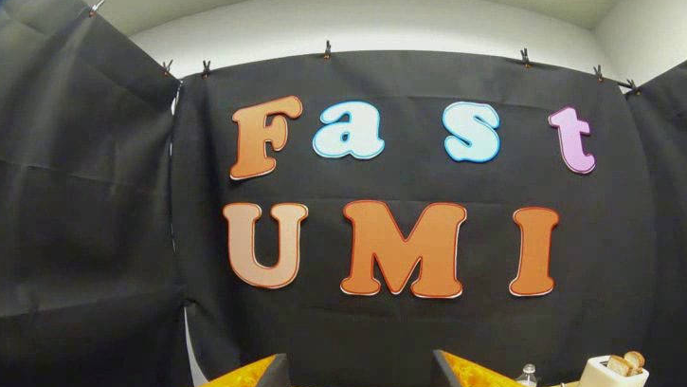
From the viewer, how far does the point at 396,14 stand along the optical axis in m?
1.126

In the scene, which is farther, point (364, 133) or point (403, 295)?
point (364, 133)

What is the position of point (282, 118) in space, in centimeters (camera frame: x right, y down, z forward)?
(-22.0, -31.6, 106.1)

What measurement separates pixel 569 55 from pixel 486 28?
1.482 feet

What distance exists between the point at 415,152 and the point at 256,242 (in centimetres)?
62.9

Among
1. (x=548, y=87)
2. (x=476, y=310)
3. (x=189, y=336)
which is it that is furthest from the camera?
(x=189, y=336)

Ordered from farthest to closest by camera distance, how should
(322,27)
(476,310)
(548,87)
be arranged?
(322,27)
(548,87)
(476,310)

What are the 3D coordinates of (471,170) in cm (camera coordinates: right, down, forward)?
(39.7, -9.1, 88.5)

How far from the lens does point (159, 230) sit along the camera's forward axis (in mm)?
991

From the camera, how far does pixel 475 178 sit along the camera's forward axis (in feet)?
2.878

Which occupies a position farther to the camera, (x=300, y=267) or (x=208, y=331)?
(x=208, y=331)

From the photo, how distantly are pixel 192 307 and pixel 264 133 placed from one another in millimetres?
821

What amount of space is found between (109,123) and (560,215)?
5.031ft

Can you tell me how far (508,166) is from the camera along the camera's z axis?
0.864 m

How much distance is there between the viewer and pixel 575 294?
2.362 feet

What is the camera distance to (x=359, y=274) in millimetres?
881

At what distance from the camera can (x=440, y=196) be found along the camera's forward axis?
887mm

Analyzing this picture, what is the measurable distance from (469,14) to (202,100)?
129.5 centimetres

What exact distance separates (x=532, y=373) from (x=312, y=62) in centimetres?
135.6

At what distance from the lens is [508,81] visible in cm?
93.2

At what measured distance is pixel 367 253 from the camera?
0.888m

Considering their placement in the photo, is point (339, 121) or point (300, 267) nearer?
point (300, 267)

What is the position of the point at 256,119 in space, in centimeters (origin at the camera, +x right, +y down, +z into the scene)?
(-32.7, -32.1, 108.3)
